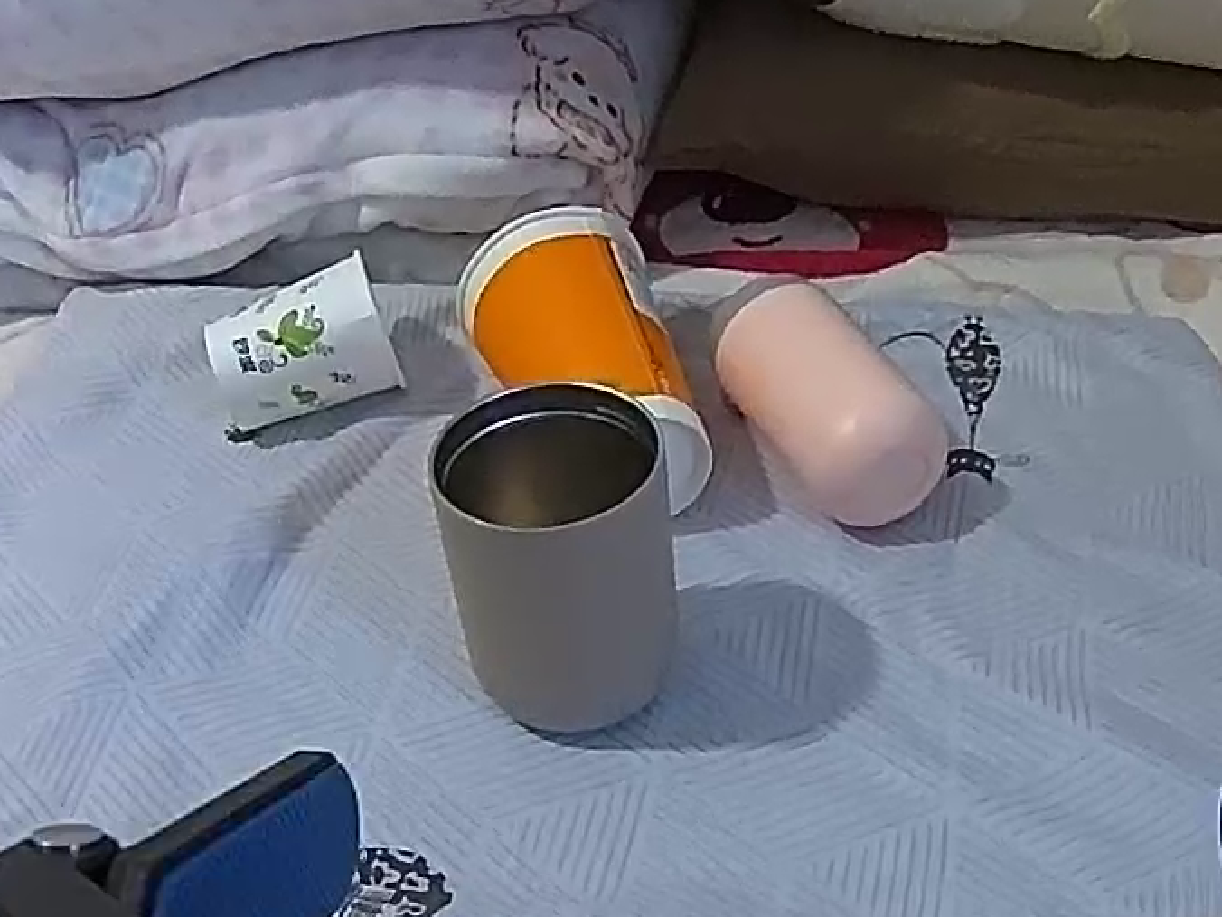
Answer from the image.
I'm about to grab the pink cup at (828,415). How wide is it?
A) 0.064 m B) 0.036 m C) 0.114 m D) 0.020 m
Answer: A
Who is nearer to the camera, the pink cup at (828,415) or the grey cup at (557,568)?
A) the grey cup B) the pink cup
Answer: A
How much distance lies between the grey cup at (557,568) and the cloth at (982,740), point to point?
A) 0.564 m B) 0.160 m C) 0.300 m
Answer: B
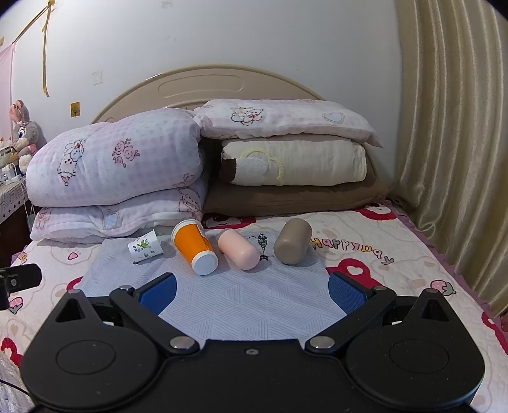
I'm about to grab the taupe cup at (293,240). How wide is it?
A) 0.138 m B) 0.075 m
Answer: B
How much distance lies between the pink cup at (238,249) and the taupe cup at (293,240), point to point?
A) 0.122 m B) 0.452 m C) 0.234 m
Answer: A
